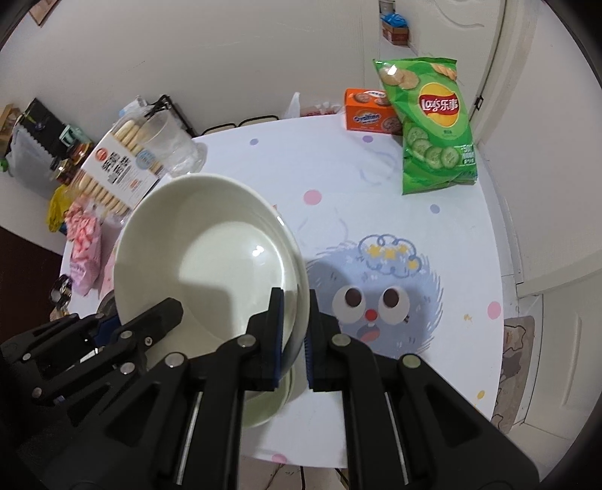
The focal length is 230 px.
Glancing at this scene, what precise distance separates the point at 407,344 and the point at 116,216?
55.9 cm

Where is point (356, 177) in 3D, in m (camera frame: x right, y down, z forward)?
(0.091, -0.084, 0.309)

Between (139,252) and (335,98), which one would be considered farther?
(335,98)

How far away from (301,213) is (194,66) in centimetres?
89.1

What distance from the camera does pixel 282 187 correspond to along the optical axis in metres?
0.329

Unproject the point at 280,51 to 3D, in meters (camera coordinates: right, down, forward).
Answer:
(-0.040, -0.710, 0.674)

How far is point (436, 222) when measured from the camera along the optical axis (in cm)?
26.2

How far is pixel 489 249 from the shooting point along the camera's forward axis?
0.230m

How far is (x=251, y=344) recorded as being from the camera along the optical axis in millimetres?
76

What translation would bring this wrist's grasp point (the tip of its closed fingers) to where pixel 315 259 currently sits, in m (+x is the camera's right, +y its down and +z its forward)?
(0.029, -0.009, 0.153)

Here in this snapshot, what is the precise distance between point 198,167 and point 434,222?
0.388 m

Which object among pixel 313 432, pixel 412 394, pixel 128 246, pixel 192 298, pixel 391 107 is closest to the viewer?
pixel 412 394

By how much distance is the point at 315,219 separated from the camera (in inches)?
11.82

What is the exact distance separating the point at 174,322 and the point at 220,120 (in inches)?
45.50

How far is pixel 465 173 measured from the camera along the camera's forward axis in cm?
23.8

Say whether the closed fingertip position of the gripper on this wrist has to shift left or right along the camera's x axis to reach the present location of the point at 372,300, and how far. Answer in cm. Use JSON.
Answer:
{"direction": "right", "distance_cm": 9.3}

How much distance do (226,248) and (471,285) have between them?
11.31 inches

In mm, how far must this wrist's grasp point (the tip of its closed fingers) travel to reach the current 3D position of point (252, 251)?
41

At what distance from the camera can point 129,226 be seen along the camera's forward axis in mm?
107

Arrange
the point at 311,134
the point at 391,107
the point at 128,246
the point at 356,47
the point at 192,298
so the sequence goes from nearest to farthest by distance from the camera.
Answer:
1. the point at 128,246
2. the point at 192,298
3. the point at 391,107
4. the point at 311,134
5. the point at 356,47

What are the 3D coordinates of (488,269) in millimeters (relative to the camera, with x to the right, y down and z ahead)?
(263, 44, 223)

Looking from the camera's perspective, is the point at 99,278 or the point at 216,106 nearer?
the point at 99,278

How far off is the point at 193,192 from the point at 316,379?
0.107m

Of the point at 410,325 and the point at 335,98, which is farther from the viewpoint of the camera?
the point at 335,98

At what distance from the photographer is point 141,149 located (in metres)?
0.347

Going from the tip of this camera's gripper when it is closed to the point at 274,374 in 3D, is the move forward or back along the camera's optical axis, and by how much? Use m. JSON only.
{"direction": "back", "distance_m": 0.064}

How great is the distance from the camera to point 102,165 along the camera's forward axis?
298 mm
